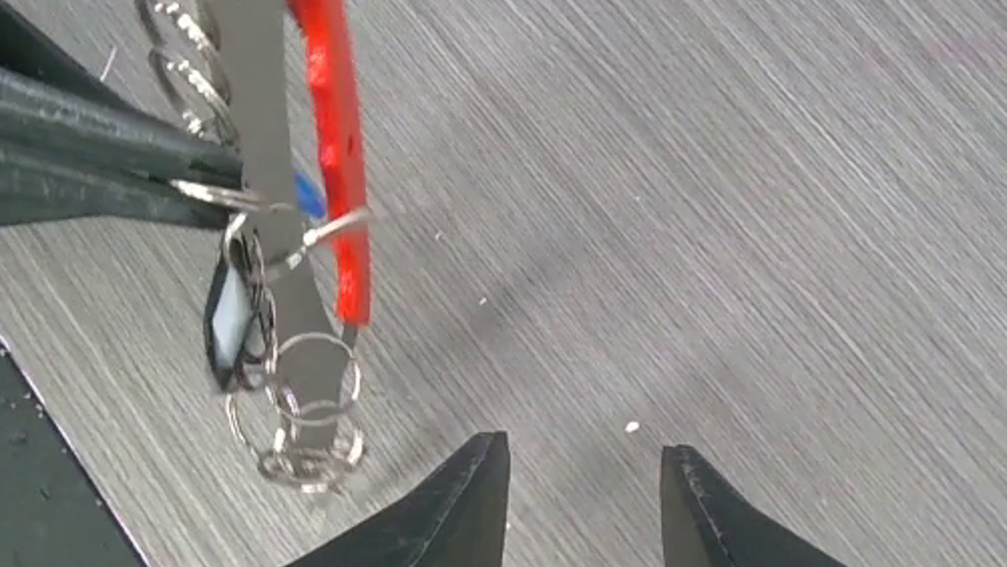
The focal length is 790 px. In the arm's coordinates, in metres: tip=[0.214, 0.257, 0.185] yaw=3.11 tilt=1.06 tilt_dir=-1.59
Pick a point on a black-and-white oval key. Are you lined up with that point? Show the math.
Black-and-white oval key: pixel (232, 320)
Spot straight below the gripper: (596, 488)
Gap right in the image ≈ -0.074 m
Gap up in the image ≈ 0.030 m
Image right, in the arm's axes = (cos(yaw), sin(yaw)) = (cos(3.11), sin(3.11)) = (-1.000, 0.032)
Image up, in the arm's axes = (-sin(yaw), cos(yaw)) = (-0.032, -1.000)
Move = gap right × image right + gap up × image up = -0.074 × (-1.000, 0.032) + 0.030 × (-0.032, -1.000) = (0.073, -0.032) m
New position = tip + move = (0.214, 0.257) + (0.073, -0.032) = (0.287, 0.225) m
Length of the move = √(0.073² + (-0.032)²) = 0.080 m
Lined up (within 0.02 m)? 0.080 ≥ 0.02, so no
